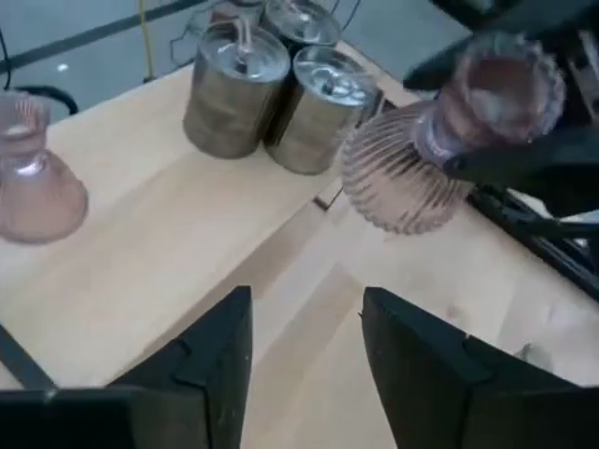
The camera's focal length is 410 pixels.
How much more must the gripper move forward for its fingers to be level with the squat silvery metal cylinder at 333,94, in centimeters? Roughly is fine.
25
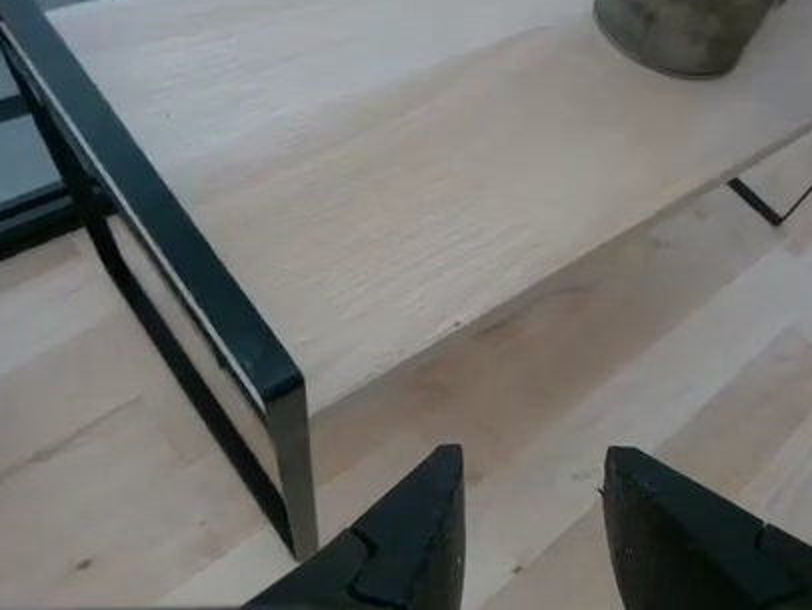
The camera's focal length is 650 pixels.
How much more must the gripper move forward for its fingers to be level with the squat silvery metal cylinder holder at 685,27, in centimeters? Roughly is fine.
23
